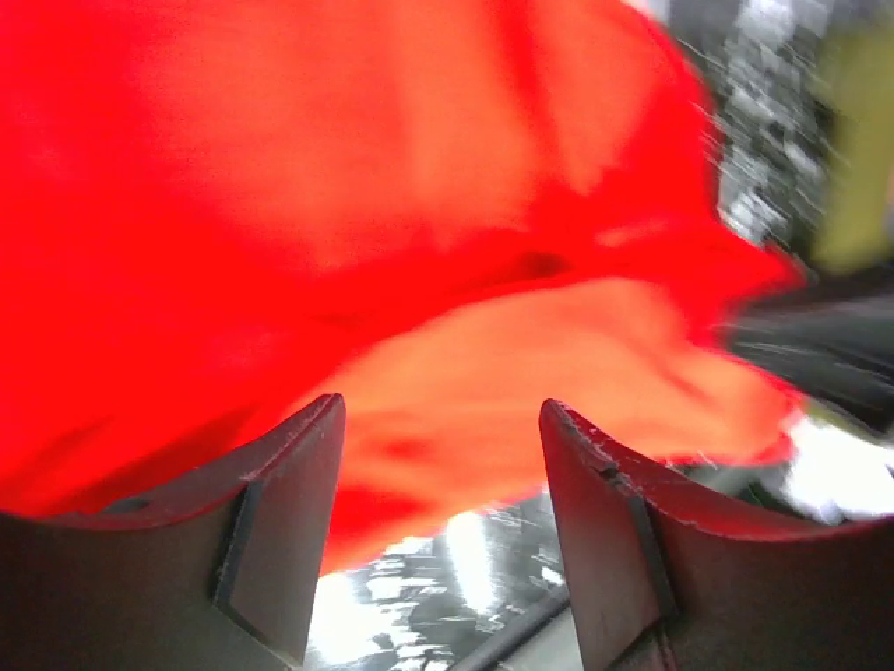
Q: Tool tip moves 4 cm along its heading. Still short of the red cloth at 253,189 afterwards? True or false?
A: true
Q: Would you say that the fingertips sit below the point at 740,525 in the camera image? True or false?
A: false
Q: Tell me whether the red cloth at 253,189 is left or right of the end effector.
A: left
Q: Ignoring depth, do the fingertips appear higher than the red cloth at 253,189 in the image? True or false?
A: false
